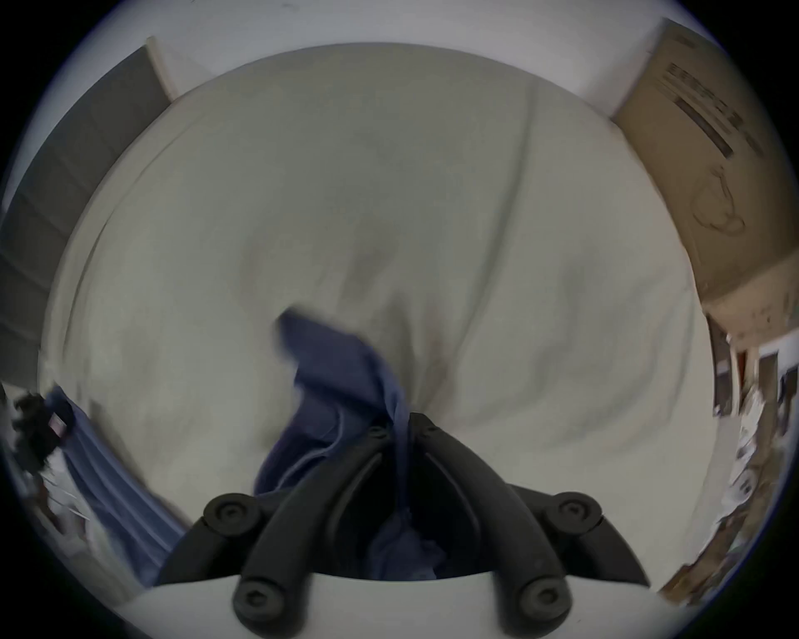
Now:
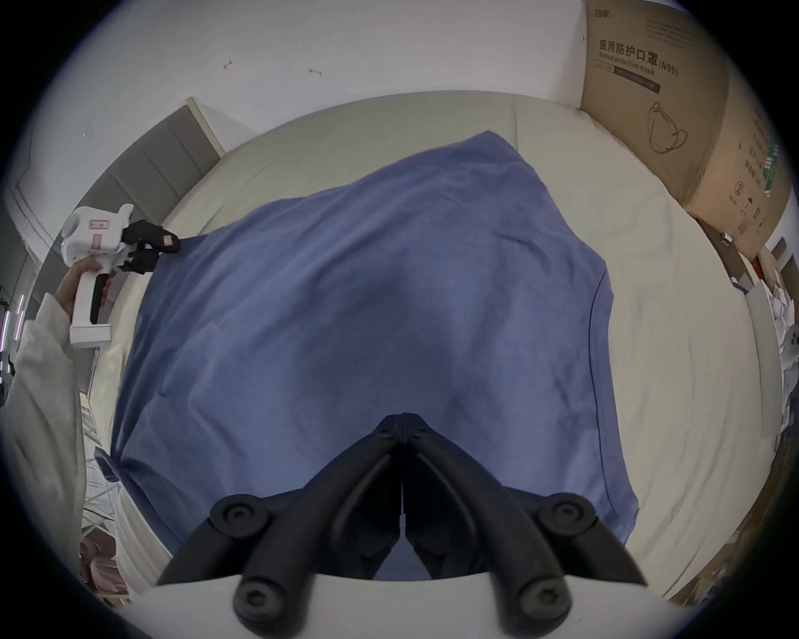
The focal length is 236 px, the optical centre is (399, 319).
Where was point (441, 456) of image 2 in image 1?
on the gripper
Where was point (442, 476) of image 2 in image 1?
on the gripper
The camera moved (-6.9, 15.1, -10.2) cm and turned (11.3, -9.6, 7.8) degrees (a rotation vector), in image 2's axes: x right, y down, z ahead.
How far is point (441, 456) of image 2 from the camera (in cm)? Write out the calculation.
Match in image 1: it moves with the camera, so can't triangulate
Estimated depth ≈ 7.1 cm
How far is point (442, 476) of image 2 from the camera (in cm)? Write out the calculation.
Match in image 1: it moves with the camera, so can't triangulate
Estimated depth ≈ 6.5 cm
